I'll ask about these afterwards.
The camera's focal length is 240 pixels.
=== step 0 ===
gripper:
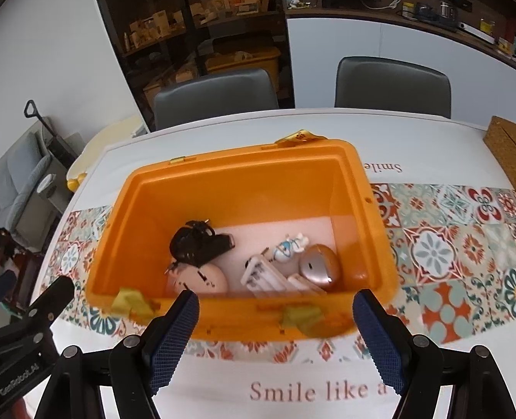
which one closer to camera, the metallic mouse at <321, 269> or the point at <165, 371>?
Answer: The point at <165, 371>.
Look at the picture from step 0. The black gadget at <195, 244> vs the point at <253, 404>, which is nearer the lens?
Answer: The point at <253, 404>.
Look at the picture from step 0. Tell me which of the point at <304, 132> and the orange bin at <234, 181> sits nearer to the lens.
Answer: The point at <304, 132>.
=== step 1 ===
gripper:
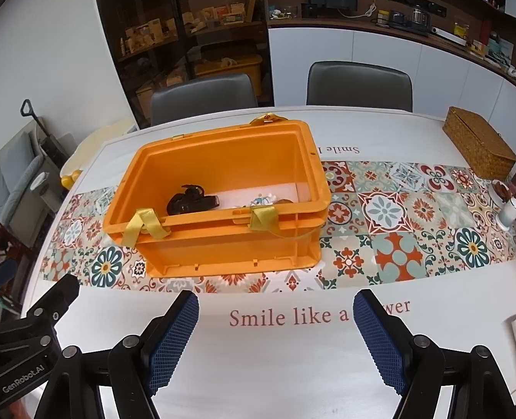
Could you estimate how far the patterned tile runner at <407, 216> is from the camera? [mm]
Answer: ~388 mm.
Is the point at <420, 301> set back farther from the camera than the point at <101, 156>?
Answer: No.
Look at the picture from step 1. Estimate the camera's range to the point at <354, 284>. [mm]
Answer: ~325 mm.
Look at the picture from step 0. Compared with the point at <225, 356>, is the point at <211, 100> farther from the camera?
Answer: Yes.
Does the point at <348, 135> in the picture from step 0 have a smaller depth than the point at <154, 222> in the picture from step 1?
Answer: No.
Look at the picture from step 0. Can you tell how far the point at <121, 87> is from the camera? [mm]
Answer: ~1305 mm.
